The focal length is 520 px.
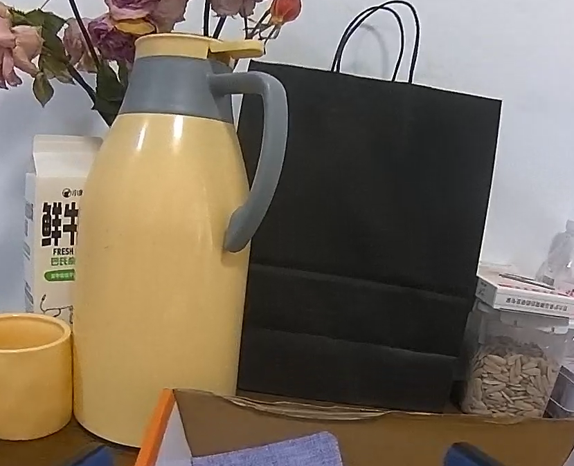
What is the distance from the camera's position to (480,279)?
484 millimetres

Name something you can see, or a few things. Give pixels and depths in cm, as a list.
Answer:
- cardboard box (380, 433): 32.9 cm
- yellow jug (162, 287): 35.0 cm
- black paper bag (363, 246): 49.6 cm

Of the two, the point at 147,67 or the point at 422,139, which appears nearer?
the point at 147,67

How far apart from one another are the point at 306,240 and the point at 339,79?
163 millimetres

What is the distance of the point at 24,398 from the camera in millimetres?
336

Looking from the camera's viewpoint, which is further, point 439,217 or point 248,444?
point 439,217

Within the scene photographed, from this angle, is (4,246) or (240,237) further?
(4,246)

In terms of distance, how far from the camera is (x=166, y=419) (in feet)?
0.930

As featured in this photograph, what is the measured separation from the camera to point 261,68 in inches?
19.45

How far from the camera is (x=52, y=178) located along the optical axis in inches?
16.75

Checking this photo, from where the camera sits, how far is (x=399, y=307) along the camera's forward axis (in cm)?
49.5

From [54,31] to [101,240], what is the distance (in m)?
0.267

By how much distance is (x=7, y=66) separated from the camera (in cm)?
37.0

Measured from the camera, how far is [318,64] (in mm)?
584

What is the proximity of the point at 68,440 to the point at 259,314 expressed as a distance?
0.222m

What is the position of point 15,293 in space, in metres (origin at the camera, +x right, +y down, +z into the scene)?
(-0.360, 0.069, 0.618)

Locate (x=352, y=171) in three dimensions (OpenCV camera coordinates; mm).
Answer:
(62, -60, 494)

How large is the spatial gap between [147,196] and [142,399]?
0.147 meters
